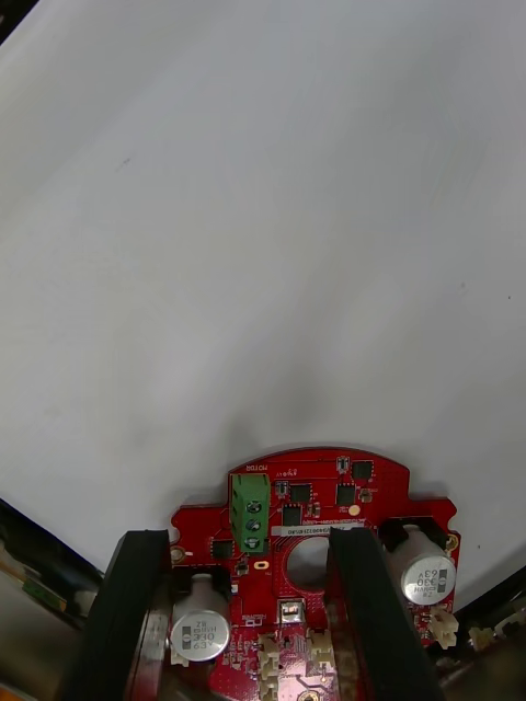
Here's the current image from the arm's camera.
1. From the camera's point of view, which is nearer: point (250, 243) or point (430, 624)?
Point (250, 243) is closer to the camera.
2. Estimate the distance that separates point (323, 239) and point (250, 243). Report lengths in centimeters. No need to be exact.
~2 centimeters
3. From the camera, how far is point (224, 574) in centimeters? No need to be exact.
Close to 12 centimeters.
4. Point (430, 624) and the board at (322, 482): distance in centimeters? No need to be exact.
It's about 6 centimeters.
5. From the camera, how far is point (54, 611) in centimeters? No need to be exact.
About 12 centimeters.
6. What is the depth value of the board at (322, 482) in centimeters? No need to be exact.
Somewhere near 13 centimeters.
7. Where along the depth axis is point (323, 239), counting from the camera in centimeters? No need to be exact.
I'd say 11 centimeters.
